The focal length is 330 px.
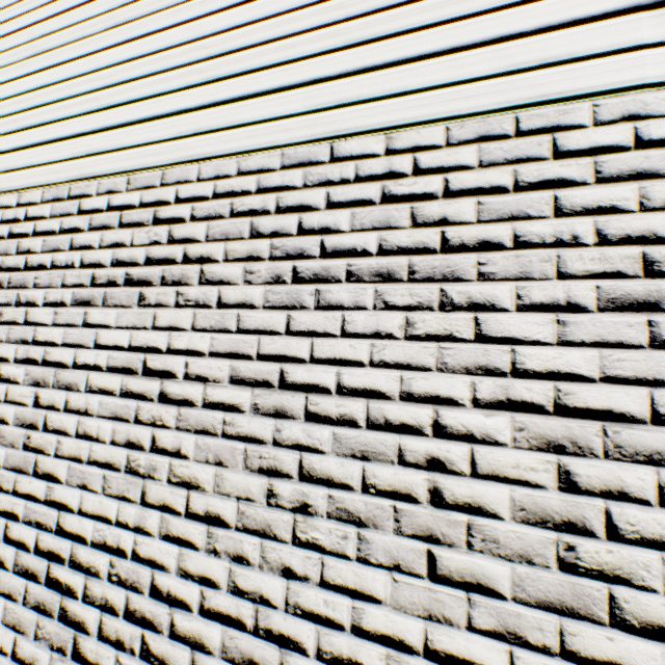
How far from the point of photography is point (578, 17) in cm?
132

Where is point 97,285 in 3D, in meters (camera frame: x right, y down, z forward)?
(-1.35, -0.27, 1.90)

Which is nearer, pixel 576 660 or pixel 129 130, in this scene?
pixel 576 660

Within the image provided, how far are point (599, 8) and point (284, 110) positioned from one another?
4.44 ft

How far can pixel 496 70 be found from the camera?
1383 millimetres

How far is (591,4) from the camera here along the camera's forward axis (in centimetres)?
131

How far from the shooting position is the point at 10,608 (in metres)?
1.67

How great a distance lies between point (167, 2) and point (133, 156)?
1120 mm

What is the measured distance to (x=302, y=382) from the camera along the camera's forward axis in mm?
1398

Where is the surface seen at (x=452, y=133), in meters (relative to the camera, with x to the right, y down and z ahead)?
(0.50, -0.83, 1.39)

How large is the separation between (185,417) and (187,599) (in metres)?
0.74

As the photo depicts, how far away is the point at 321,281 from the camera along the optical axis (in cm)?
146

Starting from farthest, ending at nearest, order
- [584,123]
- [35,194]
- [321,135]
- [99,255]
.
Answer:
[35,194] > [99,255] > [321,135] > [584,123]

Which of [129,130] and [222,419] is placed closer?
[222,419]

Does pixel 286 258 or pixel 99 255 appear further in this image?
pixel 99 255

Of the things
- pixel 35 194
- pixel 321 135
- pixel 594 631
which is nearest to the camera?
pixel 594 631

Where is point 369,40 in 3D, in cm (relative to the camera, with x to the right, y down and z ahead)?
(18, -142, 161)

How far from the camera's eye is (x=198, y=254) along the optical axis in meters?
1.71

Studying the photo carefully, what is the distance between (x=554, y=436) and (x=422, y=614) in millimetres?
738

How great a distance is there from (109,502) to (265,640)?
3.12ft

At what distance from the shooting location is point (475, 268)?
49.8 inches

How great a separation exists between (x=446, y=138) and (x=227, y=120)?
119 centimetres

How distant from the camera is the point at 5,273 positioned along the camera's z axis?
7.20ft
